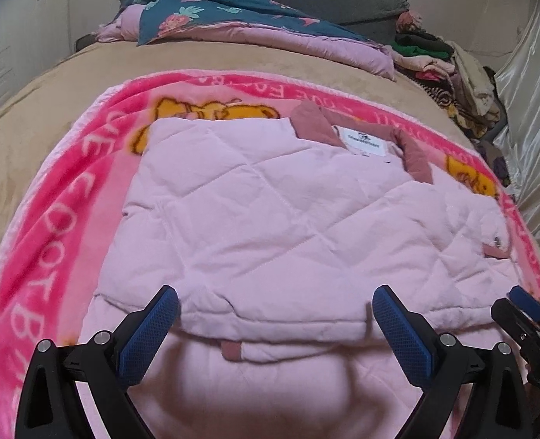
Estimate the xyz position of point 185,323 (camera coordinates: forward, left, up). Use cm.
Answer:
(11.7, 4.7, -5.7)

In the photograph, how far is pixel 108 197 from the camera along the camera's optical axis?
0.688 ft

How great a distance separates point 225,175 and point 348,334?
13.1cm

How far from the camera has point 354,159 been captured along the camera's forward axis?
0.207 meters

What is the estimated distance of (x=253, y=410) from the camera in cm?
10.9

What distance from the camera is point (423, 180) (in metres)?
0.292

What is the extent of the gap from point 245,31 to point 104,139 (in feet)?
2.695

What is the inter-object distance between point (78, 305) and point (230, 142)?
7.39 inches

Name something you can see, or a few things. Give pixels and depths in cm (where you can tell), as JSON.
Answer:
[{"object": "bright pink cartoon blanket", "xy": [60, 216]}, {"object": "pale pink quilted jacket", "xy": [274, 225], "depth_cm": 14.6}, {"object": "tan bedspread", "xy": [9, 140]}]

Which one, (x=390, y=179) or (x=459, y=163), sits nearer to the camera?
(x=390, y=179)

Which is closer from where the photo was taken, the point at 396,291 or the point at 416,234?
the point at 396,291

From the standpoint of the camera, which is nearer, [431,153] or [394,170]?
[394,170]

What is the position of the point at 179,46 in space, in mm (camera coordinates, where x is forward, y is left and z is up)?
(693, 350, 665)

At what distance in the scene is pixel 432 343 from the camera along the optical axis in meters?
0.061

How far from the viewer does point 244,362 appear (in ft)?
0.424

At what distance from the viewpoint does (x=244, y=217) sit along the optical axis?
14.8 centimetres

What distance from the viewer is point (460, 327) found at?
0.476 ft

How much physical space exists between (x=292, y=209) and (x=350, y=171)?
7.0 centimetres
